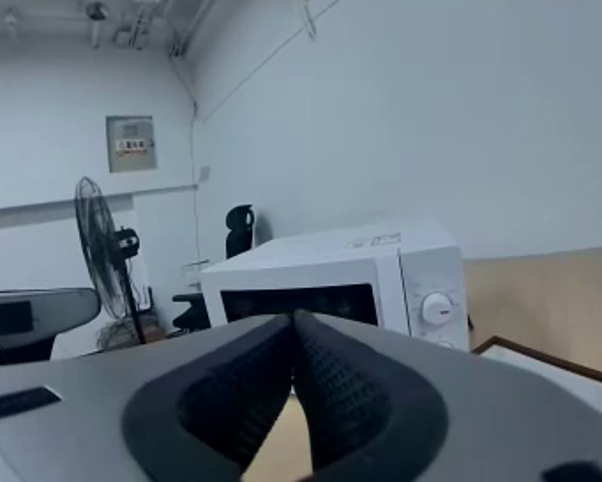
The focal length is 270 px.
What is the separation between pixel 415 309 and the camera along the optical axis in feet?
1.25

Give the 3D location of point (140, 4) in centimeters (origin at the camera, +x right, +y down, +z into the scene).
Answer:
(-155.2, -215.8, 165.4)

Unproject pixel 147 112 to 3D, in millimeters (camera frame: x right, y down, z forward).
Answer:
(-1638, -1297, 2350)

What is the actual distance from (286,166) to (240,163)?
1.955ft

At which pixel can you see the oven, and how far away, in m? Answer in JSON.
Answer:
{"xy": [341, 279], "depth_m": 0.415}

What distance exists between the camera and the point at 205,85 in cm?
238.3

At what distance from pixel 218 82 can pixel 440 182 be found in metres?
2.21

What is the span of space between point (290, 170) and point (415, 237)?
1427 mm

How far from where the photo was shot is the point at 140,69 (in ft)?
7.30

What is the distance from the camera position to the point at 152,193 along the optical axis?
248.7cm

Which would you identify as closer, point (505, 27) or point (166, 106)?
point (505, 27)

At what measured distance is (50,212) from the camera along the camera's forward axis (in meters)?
1.90

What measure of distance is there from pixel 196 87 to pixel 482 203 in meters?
2.90

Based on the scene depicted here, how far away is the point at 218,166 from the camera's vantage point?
2.47 m

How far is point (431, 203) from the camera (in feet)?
3.80

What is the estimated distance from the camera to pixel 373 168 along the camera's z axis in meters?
1.32

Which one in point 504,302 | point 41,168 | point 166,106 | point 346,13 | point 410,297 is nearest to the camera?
point 410,297

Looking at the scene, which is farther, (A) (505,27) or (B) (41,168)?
(B) (41,168)
